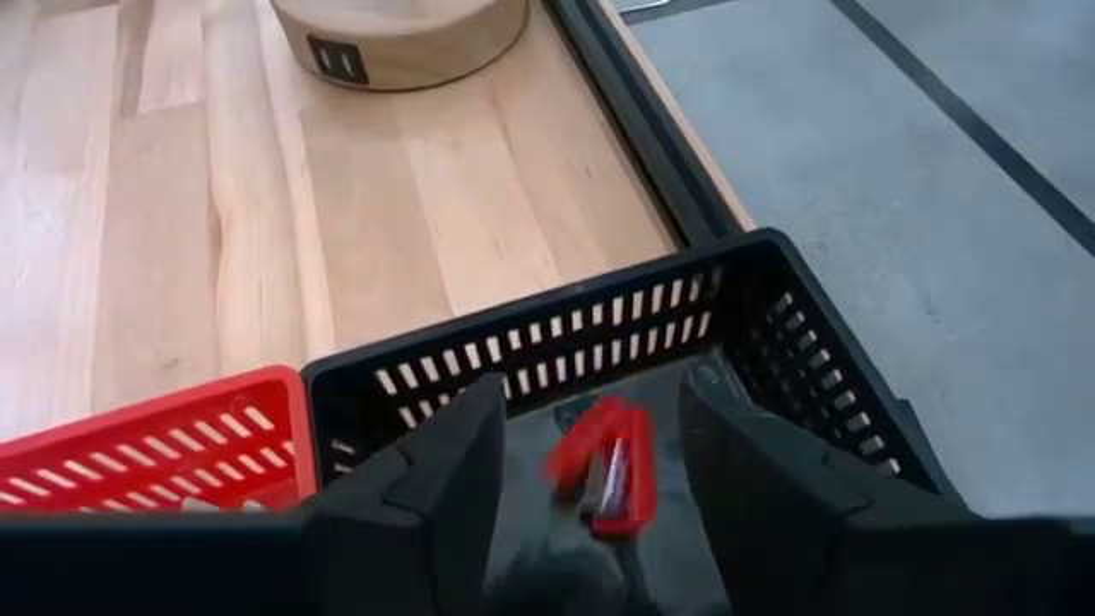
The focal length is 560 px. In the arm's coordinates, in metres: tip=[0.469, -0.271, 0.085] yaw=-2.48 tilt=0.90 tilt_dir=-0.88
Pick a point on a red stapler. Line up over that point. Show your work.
Red stapler: pixel (603, 466)
Going straight down, the gripper lands at: (585, 499)
Offset right in the image ≈ 0.006 m
Offset up in the image ≈ 0.011 m
Image right, in the arm's axes = (cos(yaw), sin(yaw)) = (cos(-2.48), sin(-2.48)) = (-0.789, -0.614)
Image up, in the arm's axes = (-sin(yaw), cos(yaw)) = (0.614, -0.789)
Move = offset right · image right + offset up · image up = 0.006 · (-0.789, -0.614) + 0.011 · (0.614, -0.789) = (0.002, -0.012) m
Target = tip + move = (0.469, -0.271) + (0.002, -0.012) = (0.471, -0.283) m
Length of the move = √(0.002² + (-0.012)²) = 0.012 m
Lined up before the move (within 0.02 m)? 0.012 < 0.02, so yes
